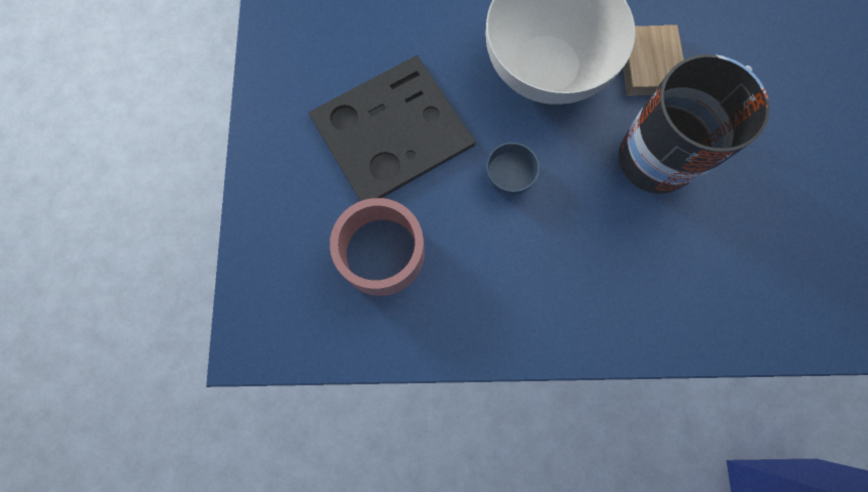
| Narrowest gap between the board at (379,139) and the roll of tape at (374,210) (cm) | 0.9 |
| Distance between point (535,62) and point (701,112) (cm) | 19.0 |
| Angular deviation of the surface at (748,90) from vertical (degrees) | 0 |
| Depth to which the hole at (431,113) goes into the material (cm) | 0.4 |
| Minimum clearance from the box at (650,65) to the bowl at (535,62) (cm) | 2.2 |
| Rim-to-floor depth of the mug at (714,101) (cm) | 11.9 |
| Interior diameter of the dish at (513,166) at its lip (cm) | 5.3 |
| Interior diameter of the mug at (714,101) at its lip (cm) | 9.0 |
